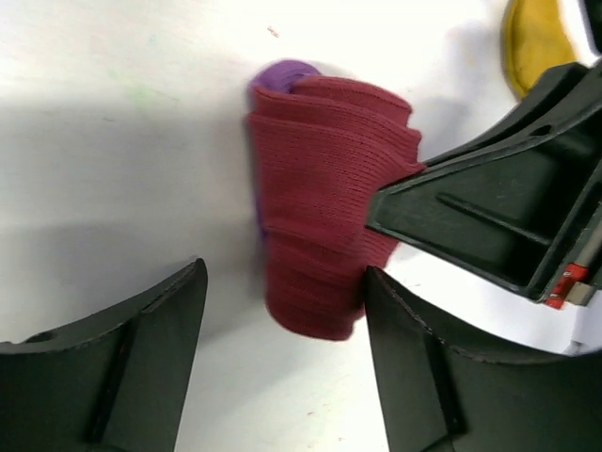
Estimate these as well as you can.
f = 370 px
Suppose someone exchanges the positions of the maroon sock at pixel (x=335, y=141) and the yellow sock at pixel (x=536, y=41); where would the maroon sock at pixel (x=335, y=141) sit relative to the yellow sock at pixel (x=536, y=41) in the photo, left or right?
right
From the camera's view, which side of the maroon sock at pixel (x=335, y=141) should I push, left or right, to slide it toward the yellow sock at pixel (x=536, y=41)?
left
Sorting objects by depth in ascending order, with depth measured from the camera, which comes last, the maroon sock at pixel (x=335, y=141) or the yellow sock at pixel (x=536, y=41)?
the yellow sock
If you scatter-plot the objects' pixel coordinates on matplotlib's default y-up axes without inverting them, which of the yellow sock at pixel (x=536, y=41) or the maroon sock at pixel (x=335, y=141) is plotted higher?
the maroon sock
